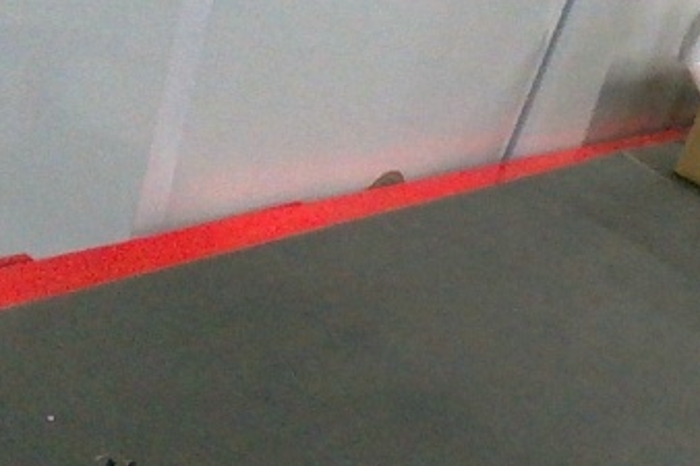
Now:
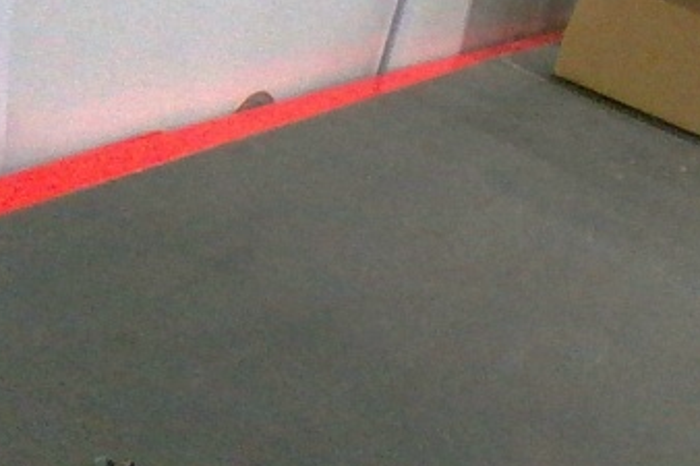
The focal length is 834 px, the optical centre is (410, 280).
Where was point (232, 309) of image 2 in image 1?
[358, 378]
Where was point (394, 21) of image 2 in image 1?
[524, 111]
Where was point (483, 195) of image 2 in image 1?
[599, 289]
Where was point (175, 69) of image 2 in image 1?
[321, 145]
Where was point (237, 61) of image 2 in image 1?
[377, 141]
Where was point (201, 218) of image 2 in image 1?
[334, 288]
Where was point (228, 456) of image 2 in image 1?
out of view
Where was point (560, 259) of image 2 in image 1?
[671, 360]
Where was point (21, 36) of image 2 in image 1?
[196, 110]
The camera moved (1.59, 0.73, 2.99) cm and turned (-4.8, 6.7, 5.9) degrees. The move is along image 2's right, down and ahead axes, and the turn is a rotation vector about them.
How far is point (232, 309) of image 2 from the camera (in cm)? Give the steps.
Match in image 1: (358, 378)
Lens distortion: small
Without the rotation = (358, 378) rotated by (4.8, -6.7, -5.9) degrees = (267, 318)
Parallax in x = 267 - 232 = 35 px
Pixels from centre = 267 - 410 = -143 px
Depth = (focal length × move right - pixels from centre × move ahead) / parallax = (834 × 1.59 - (-143) × 2.99) / 35 = (1326.06 - (-427.57)) / 35 = 1753.63 / 35 = 50.1 cm
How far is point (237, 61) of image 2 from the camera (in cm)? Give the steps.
Match in image 1: (377, 141)
Lens distortion: small
Without the rotation = (377, 141) rotated by (4.8, -6.7, -5.9) degrees = (259, 75)
Parallax in x = 259 - 237 = 22 px
Pixels from centre = 259 - 410 = -151 px
Depth = (focal length × move right - pixels from centre × move ahead) / parallax = (834 × 1.59 - (-151) × 2.99) / 22 = (1326.06 - (-451.49)) / 22 = 1777.55 / 22 = 80.8 cm
